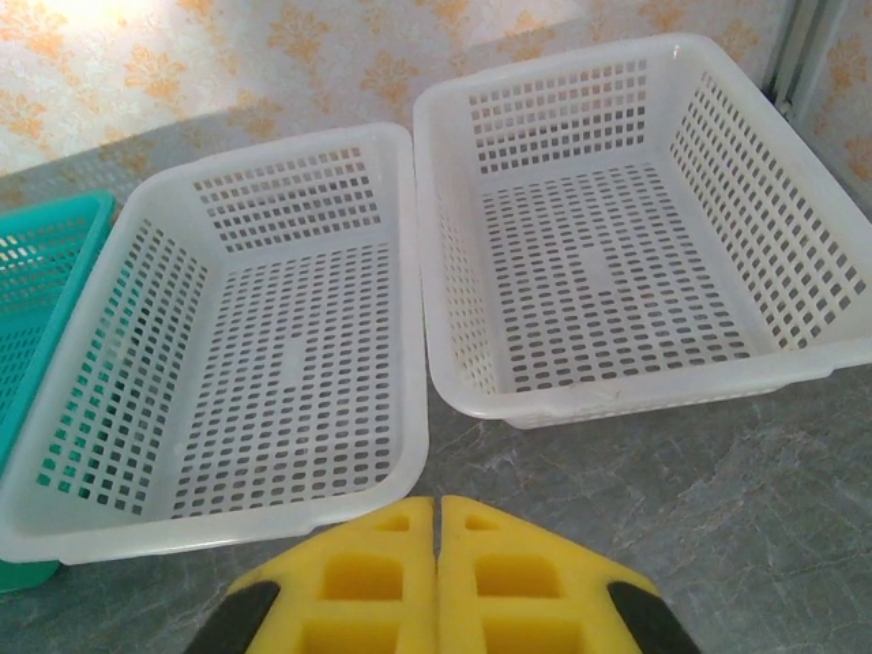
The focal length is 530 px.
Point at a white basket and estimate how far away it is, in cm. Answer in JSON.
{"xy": [641, 248], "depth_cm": 45.7}
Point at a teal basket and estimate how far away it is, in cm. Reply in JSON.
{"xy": [52, 241], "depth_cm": 50.9}
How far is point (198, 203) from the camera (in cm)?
50.7
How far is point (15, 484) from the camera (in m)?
0.32
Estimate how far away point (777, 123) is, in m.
0.37
